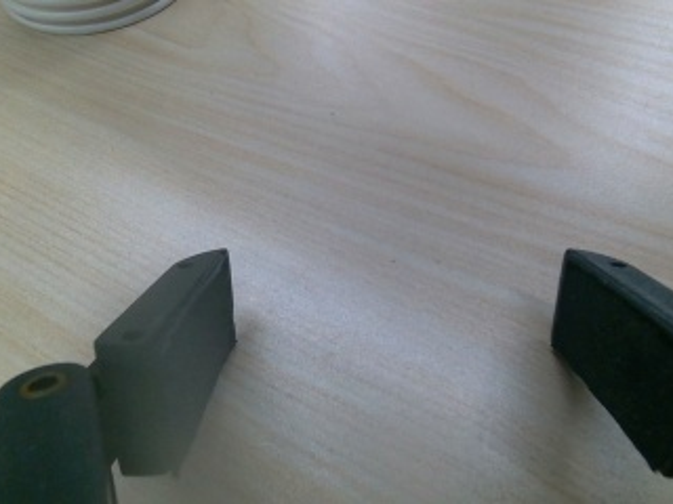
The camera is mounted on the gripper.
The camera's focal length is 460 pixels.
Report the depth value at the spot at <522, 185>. roughly 12.5 cm
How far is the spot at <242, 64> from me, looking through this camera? roughly 15.4 cm
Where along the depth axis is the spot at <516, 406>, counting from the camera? roughly 9.7 cm
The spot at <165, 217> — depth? roughly 12.5 cm
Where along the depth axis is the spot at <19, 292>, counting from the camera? roughly 11.6 cm
